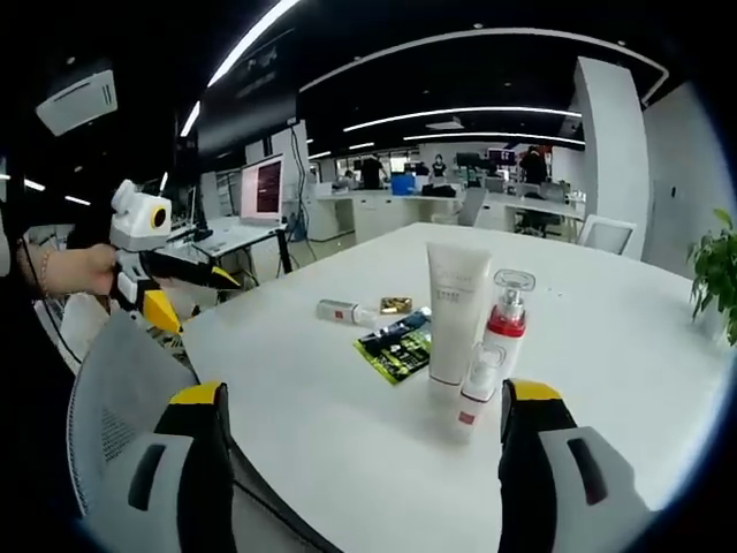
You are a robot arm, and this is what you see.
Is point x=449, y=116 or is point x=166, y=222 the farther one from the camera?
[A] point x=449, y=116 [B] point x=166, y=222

[A] point x=449, y=116

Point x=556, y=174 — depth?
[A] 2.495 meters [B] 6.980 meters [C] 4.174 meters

[C] 4.174 meters

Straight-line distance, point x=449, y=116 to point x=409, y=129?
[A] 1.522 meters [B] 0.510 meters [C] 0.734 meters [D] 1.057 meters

[D] 1.057 meters

